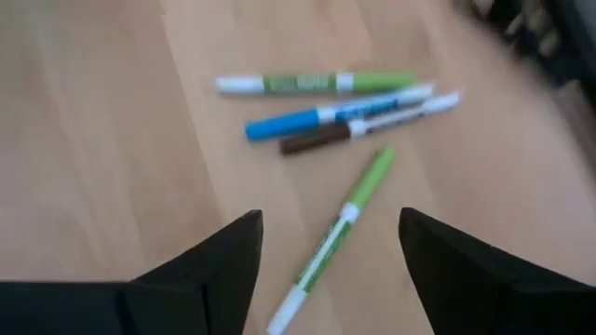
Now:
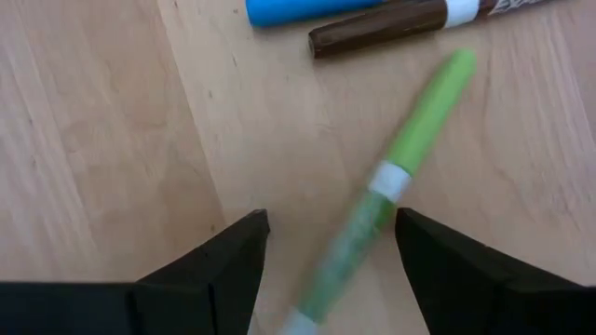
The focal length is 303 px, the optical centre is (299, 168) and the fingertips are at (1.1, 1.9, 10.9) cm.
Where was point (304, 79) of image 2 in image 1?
[278, 164]
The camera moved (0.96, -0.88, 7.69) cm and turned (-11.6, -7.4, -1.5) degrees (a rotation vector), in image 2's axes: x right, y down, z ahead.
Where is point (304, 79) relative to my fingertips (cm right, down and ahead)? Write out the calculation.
Match in image 1: (278, 164)
Lens distortion: small
Without the rotation = (278, 164) rotated by (11.6, 7.4, 1.5) degrees = (318, 102)
Shift in y = 102 − 79 = 23 px
Pixels from centre = 102 − 168 = -66 px
Depth = (focal length × move down − pixels from centre × move ahead) ÷ shift = (303 × (-0.88) − (-66) × 7.69) ÷ 23 = (-266.64 − (-507.54)) ÷ 23 = 240.9 ÷ 23 = 10.5 cm
Right of the camera = (x − centre x) × depth ÷ focal length = (304 − 299) × 10.5 ÷ 303 = 0.2 cm
Down from the camera = (y − centre y) × depth ÷ focal length = (79 − 168) × 10.5 ÷ 303 = -3.1 cm
From the fingertips = (right, down, depth) − fingertips = (0.2, -3.1, 10.5) − (1.1, 1.9, 10.9) = (-0.9, -5.0, -0.4) cm
Between the fingers? no
